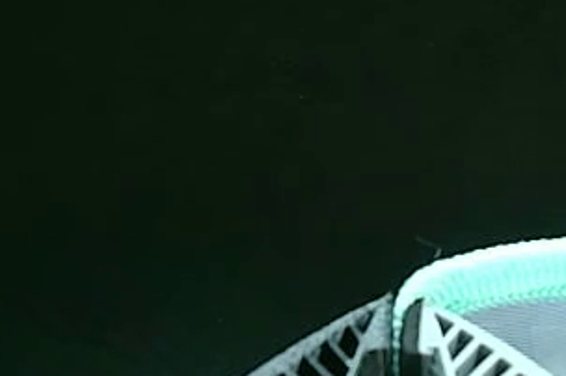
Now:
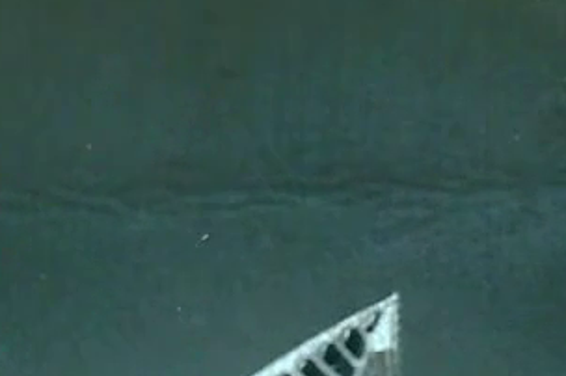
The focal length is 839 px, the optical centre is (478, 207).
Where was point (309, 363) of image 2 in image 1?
on the gripper
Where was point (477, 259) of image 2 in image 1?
out of view
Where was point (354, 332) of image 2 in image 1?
on the gripper
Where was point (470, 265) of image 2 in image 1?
out of view
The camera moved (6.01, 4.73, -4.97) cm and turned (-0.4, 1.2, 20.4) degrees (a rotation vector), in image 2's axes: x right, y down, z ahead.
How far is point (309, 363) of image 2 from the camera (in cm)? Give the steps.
In image 1: it moves with the camera, so can't triangulate
Depth by eye ≈ 12.2 cm
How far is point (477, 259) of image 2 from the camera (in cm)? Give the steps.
In image 1: out of view, so can't triangulate
Depth by eye ≈ 33.0 cm
